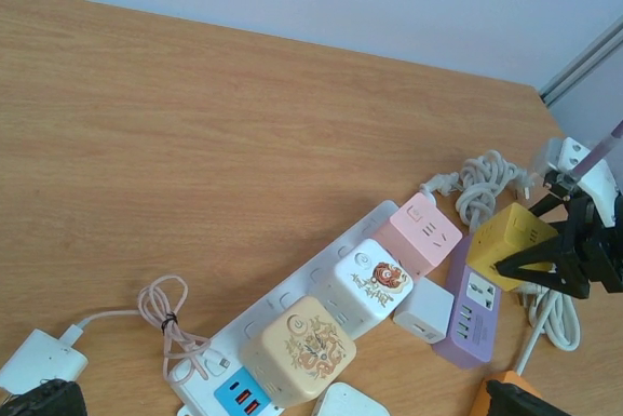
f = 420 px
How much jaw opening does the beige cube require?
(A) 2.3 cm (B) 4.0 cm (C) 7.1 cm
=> (C)
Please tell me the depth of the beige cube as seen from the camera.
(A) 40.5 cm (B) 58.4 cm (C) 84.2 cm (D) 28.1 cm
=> (D)
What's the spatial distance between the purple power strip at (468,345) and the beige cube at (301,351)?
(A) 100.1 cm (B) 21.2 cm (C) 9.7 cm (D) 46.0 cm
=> (B)
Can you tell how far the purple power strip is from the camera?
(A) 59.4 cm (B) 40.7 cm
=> (B)
